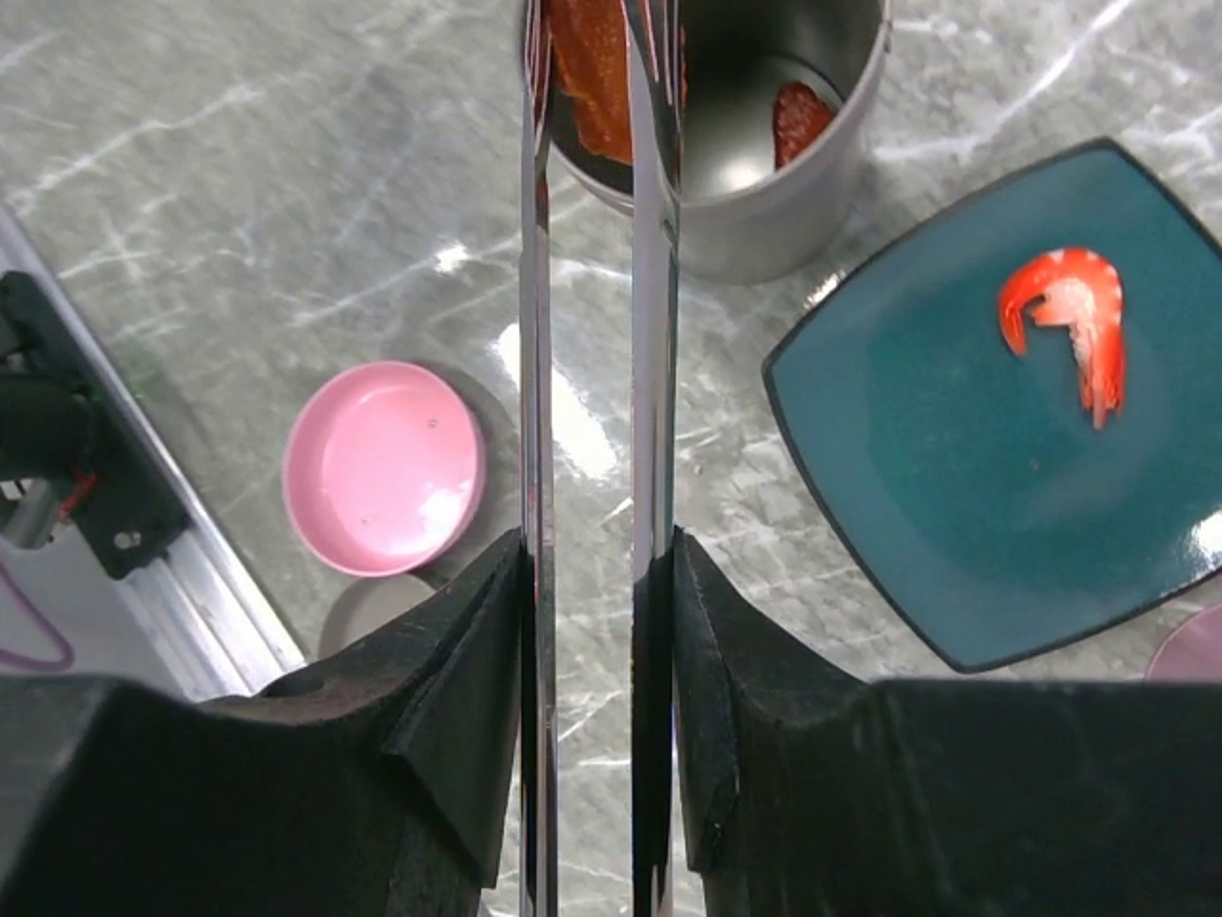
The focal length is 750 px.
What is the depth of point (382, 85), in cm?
40.1
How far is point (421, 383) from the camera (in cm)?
39.7
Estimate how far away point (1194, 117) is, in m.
0.309
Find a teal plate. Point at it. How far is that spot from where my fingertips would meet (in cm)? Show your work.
Where the fingertips would meet: pixel (598, 547), depth ≈ 14.9 cm
Teal plate: pixel (1016, 526), depth ≈ 32.5 cm
Forward = object depth - fingertip depth = 32.5 - 14.9 = 17.6 cm
Right of the fingertips ≈ 17.6 cm
Down from the fingertips ≈ 1.3 cm
Straight-line distance = √(forward² + right² + down²) = √(17.6² + 17.6² + 1.3²) = 24.9 cm
